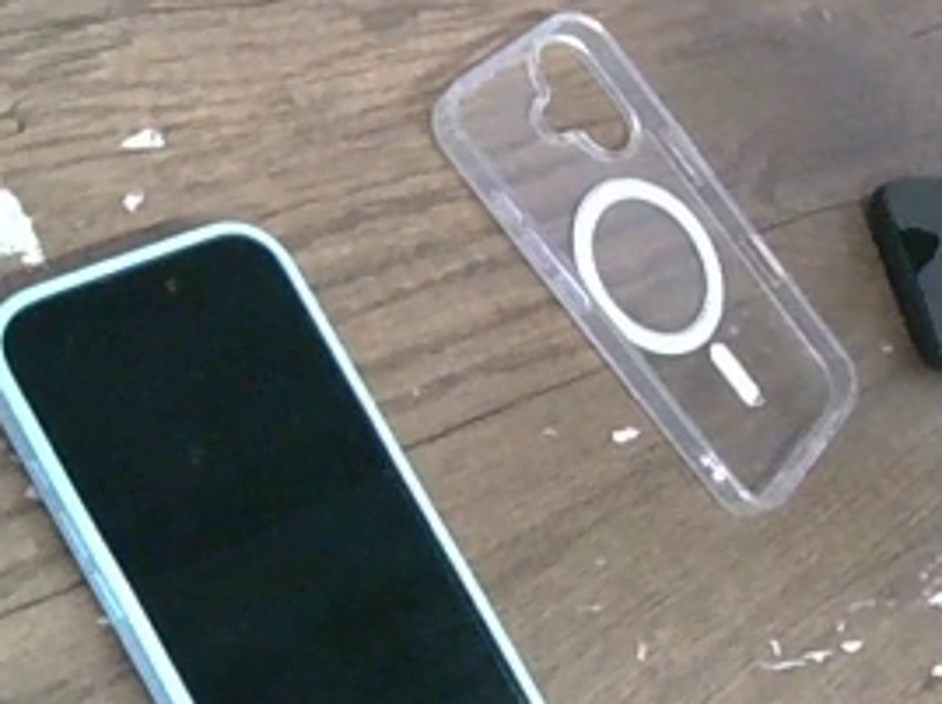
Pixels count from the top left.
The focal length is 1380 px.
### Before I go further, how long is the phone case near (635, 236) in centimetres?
15.7 cm

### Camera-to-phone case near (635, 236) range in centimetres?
41.5 cm

